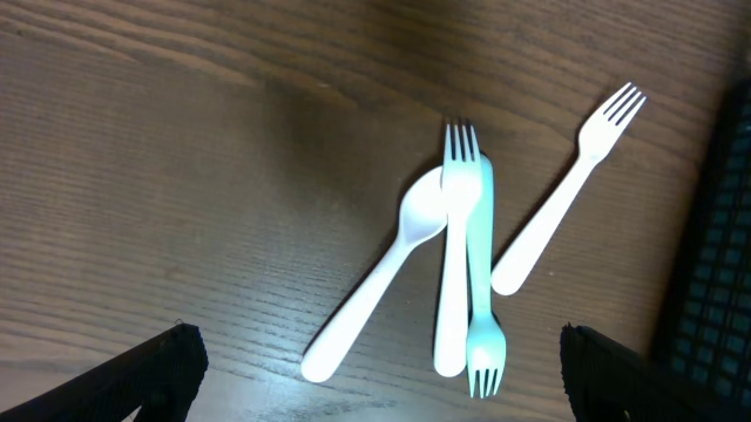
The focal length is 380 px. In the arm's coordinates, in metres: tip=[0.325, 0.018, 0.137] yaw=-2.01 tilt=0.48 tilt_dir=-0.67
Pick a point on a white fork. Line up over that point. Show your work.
White fork: at (603, 128)
Where the gripper would land: (349, 267)
Offset right in the picture ≈ 0.169 m
Offset up in the picture ≈ 0.093 m
Picture right, in the arm's axes = (cos(yaw), sin(yaw)) = (cos(-2.01), sin(-2.01)) = (-0.425, -0.905)
Picture up, in the arm's axes = (-sin(yaw), cos(yaw)) = (0.905, -0.425)
Move = offset right × picture right + offset up × picture up = 0.169 × (-0.425, -0.905) + 0.093 × (0.905, -0.425) = (0.012, -0.192) m
New position = tip + move = (0.325, 0.018) + (0.012, -0.192) = (0.337, -0.174) m
Length of the move = √(0.012² + (-0.192)²) = 0.192 m
Lined up before moving (within 0.02 m)? 0.192 ≥ 0.02, so no
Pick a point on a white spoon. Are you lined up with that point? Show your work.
White spoon: at (424, 210)
Where the gripper would land: (349, 267)
Offset right in the picture ≈ 0.046 m
Offset up in the picture ≈ 0.037 m
Picture right, in the arm's axes = (cos(yaw), sin(yaw)) = (cos(-2.01), sin(-2.01)) = (-0.425, -0.905)
Picture up, in the arm's axes = (-sin(yaw), cos(yaw)) = (0.905, -0.425)
Move = offset right × picture right + offset up × picture up = 0.046 × (-0.425, -0.905) + 0.037 × (0.905, -0.425) = (0.014, -0.057) m
New position = tip + move = (0.325, 0.018) + (0.014, -0.057) = (0.339, -0.039) m
Length of the move = √(0.014² + (-0.057)²) = 0.059 m
Lined up (within 0.02 m)? 0.059 ≥ 0.02, so no
